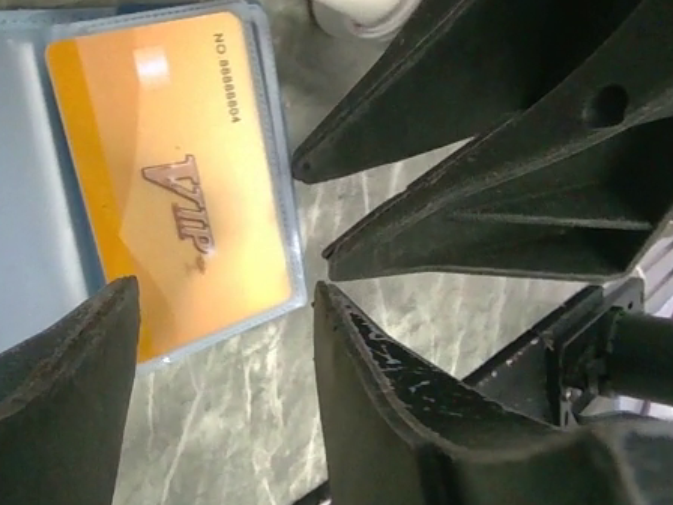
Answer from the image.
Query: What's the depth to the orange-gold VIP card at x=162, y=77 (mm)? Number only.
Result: 169
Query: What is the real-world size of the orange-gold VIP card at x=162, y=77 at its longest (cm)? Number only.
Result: 8.9
